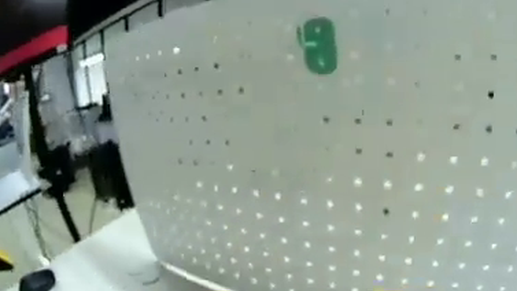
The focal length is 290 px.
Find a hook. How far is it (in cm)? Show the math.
Location: (318, 45)
Opposite edges: (301, 48), (336, 44)
Apparent size = √((336 - 301)² + (48 - 44)²) = 35 px
Real size ≈ 2.7 cm
Distance from the camera = focal length · real size / apparent size = 290 · 2.7 / 35 = 22.4 cm
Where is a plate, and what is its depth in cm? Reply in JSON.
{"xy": [475, 176], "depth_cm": 19.7}
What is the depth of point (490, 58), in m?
0.164
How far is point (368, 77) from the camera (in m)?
0.206
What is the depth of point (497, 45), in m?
0.158
